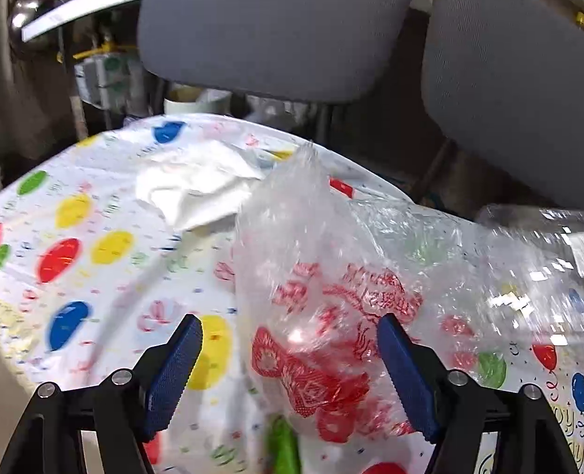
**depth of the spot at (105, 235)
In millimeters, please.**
215 millimeters

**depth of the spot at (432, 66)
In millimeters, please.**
257 millimeters

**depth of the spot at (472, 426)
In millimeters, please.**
49 millimeters

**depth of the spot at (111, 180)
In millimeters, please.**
274 millimeters

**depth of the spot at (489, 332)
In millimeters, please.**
191 millimeters

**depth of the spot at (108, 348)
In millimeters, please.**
142 millimeters

